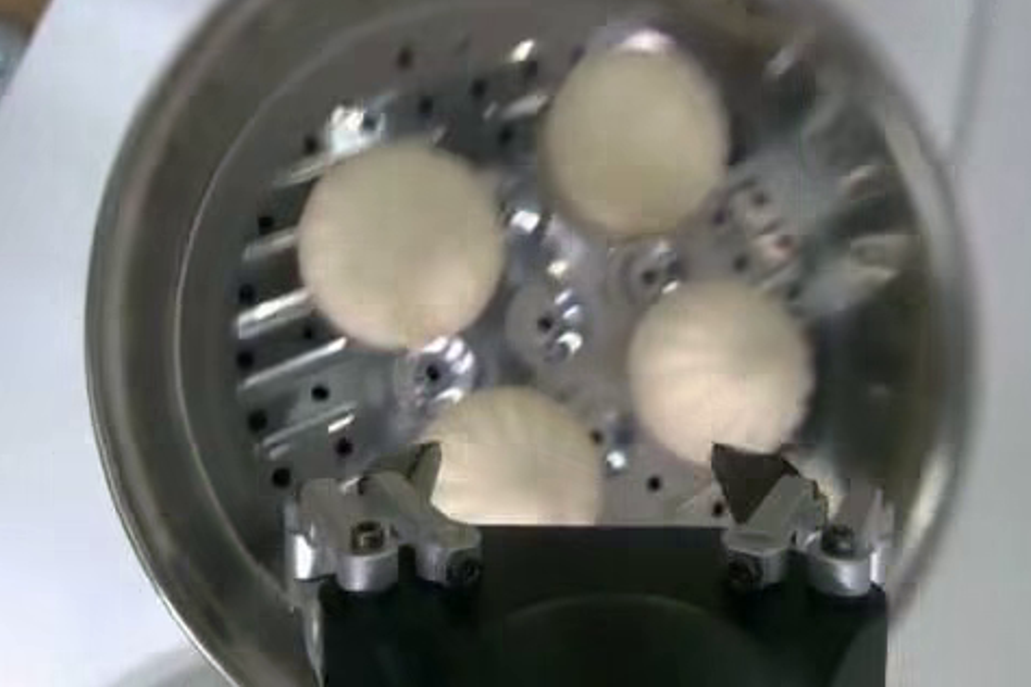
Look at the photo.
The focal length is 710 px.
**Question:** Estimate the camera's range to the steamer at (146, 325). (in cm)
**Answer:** About 22.8 cm.

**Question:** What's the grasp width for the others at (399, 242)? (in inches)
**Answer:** Close to 2.9 in.

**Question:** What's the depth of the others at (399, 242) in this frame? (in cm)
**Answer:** Estimated at 24.7 cm.

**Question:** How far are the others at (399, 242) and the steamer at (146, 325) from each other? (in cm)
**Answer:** About 8.5 cm.

